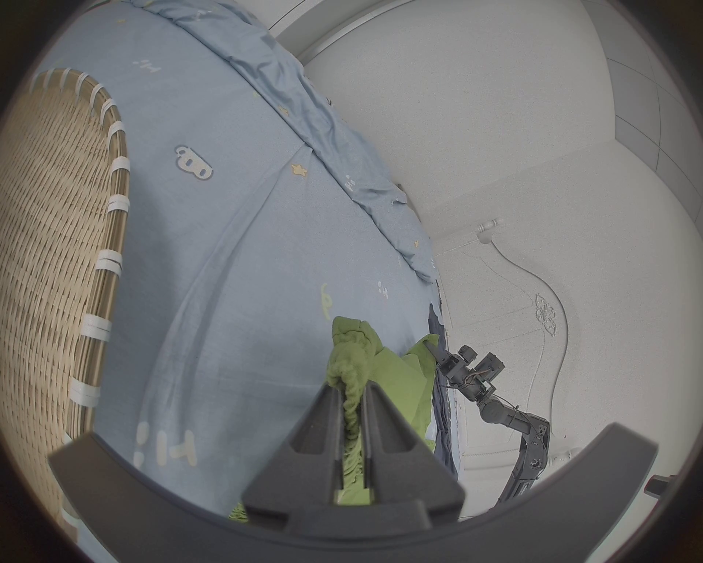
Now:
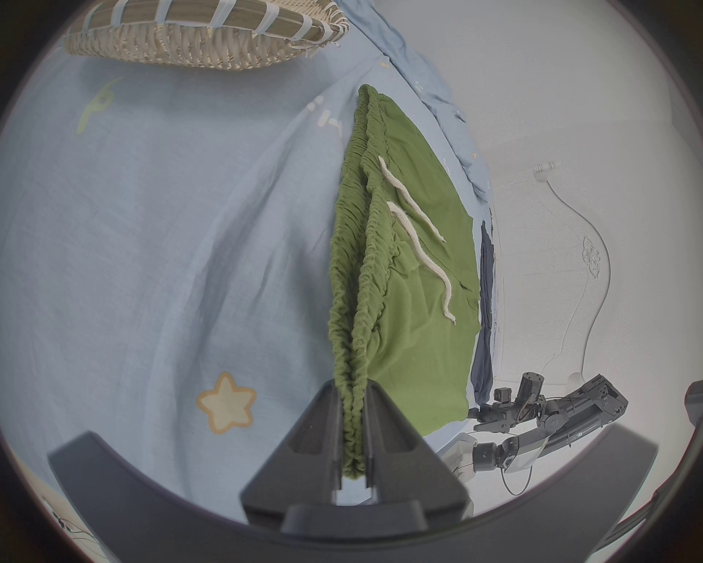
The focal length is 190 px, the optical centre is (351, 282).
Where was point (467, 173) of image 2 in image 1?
[410, 264]
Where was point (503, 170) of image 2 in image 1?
[446, 234]
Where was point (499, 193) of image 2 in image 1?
[444, 260]
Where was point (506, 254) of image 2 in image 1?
[457, 326]
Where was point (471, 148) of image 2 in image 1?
[413, 236]
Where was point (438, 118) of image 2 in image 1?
[374, 216]
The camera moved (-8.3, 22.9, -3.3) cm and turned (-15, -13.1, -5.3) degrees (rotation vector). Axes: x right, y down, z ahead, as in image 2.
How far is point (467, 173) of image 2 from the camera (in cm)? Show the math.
In image 1: (410, 264)
Lens distortion: too large to triangulate
Depth ≈ 64.5 cm
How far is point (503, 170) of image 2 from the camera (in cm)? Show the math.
In image 1: (446, 234)
Lens distortion: too large to triangulate
Depth ≈ 105.6 cm
